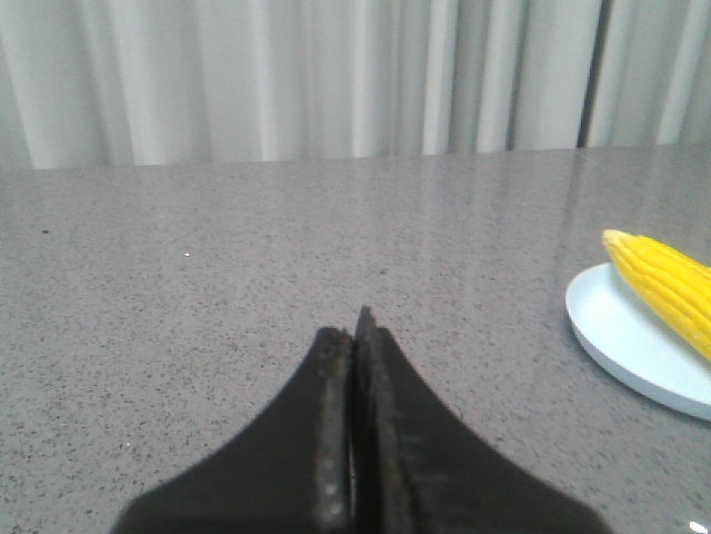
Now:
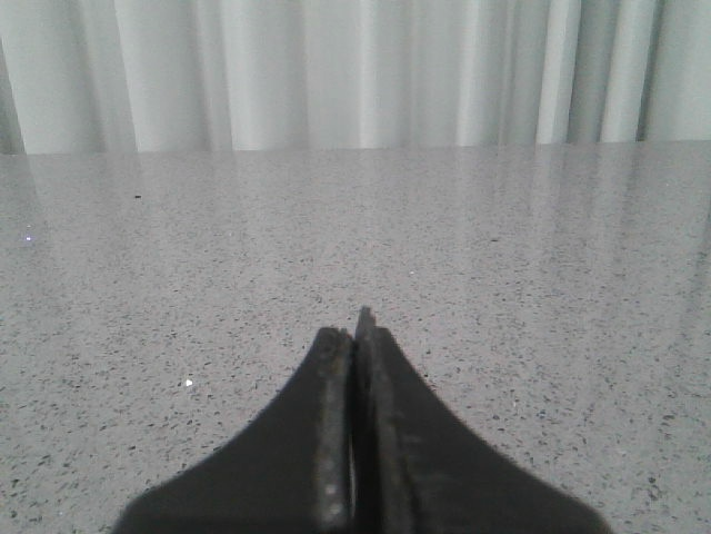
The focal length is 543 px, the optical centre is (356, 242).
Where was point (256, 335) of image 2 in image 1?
[183, 390]
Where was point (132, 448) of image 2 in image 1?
[91, 513]
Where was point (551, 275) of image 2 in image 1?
[428, 306]
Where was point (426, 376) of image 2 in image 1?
hidden
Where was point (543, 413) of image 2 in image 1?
hidden
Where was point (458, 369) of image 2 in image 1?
hidden
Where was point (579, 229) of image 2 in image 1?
[452, 255]
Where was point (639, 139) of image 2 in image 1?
[508, 149]
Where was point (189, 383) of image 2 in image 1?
[130, 445]
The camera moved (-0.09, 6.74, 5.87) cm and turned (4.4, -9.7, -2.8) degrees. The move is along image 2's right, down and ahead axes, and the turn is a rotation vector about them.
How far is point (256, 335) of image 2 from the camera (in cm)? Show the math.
In image 1: (183, 390)
Lens distortion: small
With the camera's turn undone = (183, 390) rotated by (-4.4, 9.7, 2.8) degrees = (269, 423)
Disparity in y = 423 − 335 = 88 px
Pixels from centre = 423 − 242 = 181 px
Depth = (focal length × move down − pixels from centre × move ahead) ÷ disparity = (543 × 6.74 − 181 × 5.87) ÷ 88 = (3659.82 − 1062.47) ÷ 88 = 2597.35 ÷ 88 = 29.5 cm
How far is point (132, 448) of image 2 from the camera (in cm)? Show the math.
In image 1: (91, 513)
Lens distortion: small
With the camera's turn undone = (91, 513) rotated by (-4.4, 9.7, 2.8) degrees = (176, 536)
Disparity in y = 536 − 448 = 88 px
Pixels from centre = 536 − 242 = 294 px
Depth = (focal length × move down − pixels from centre × move ahead) ÷ disparity = (543 × 6.74 − 294 × 5.87) ÷ 88 = (3659.82 − 1725.78) ÷ 88 = 1934.04 ÷ 88 = 22.0 cm
